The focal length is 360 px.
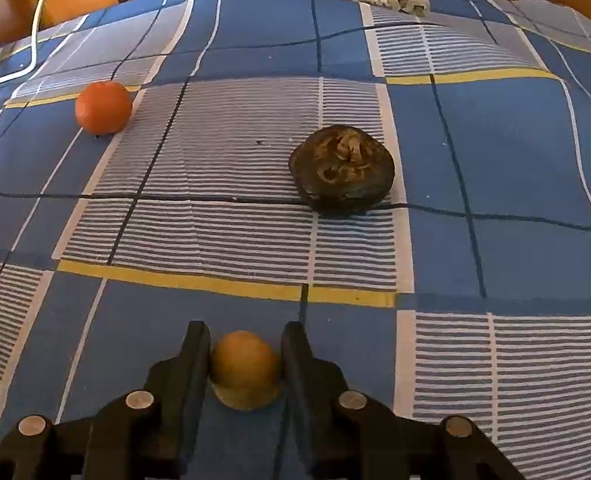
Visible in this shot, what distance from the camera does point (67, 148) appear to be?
20.8cm

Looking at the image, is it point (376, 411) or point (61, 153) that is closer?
point (376, 411)

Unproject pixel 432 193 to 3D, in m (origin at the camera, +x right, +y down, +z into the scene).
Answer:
(0.069, -0.023, 0.168)

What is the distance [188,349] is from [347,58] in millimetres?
223

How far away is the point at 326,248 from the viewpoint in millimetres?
155

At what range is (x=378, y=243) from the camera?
0.509 ft

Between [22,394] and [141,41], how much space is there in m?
0.315

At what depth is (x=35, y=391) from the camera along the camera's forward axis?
11.8 centimetres

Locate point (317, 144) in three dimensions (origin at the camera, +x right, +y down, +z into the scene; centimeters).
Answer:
(1.0, -4.3, 15.8)

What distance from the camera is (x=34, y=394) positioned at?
11.7 centimetres

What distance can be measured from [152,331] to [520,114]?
9.45 inches

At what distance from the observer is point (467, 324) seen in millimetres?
131

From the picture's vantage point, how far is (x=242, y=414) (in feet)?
0.386

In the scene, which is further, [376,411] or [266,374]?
[266,374]

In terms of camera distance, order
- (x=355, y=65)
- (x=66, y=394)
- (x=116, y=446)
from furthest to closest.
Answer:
(x=355, y=65), (x=66, y=394), (x=116, y=446)

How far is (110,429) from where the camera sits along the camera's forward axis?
0.202 feet

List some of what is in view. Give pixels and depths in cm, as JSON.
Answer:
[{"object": "small yellow-orange round fruit", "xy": [244, 369], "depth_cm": 10.7}]
